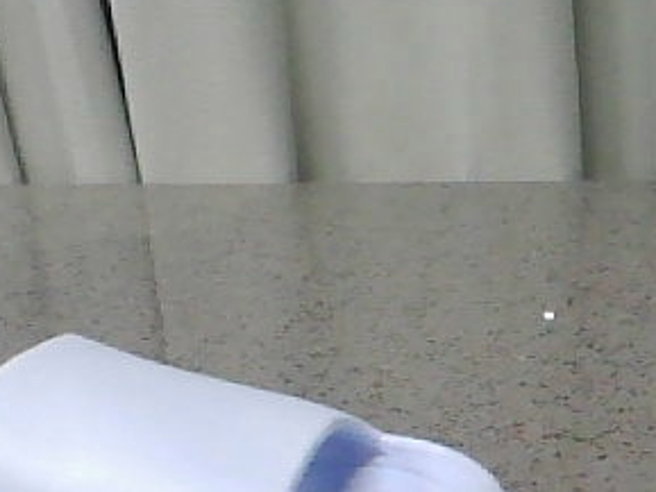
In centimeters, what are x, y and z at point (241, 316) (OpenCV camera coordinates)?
(-3.5, 2.9, 46.6)

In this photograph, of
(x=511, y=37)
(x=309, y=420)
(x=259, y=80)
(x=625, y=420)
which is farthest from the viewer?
(x=259, y=80)

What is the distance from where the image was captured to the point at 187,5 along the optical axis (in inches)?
25.44

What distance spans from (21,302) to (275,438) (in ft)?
0.882

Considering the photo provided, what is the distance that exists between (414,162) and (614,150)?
0.116 m

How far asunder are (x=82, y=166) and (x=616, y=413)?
0.435m

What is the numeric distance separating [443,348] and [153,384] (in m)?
0.159

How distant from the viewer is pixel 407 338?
1.395 ft

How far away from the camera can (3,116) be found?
2.329 feet

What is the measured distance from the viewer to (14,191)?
69.4cm

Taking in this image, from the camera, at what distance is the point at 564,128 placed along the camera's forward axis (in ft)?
2.038

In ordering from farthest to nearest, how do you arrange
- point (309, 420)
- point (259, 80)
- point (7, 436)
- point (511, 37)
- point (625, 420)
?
point (259, 80) > point (511, 37) > point (625, 420) > point (309, 420) > point (7, 436)

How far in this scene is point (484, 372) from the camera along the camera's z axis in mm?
389

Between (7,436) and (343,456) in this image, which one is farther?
(343,456)

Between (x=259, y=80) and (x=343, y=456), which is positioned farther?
(x=259, y=80)

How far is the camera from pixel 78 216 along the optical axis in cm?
62.8

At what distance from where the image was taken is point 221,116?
2.177 ft

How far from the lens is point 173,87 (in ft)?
2.180

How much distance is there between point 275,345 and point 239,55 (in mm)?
263

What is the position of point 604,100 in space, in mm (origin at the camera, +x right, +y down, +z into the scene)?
(156, -82, 622)

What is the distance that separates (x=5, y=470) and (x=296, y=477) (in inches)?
2.41

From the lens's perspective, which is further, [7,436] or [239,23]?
[239,23]

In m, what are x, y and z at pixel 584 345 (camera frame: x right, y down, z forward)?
(0.095, 0.037, 0.404)
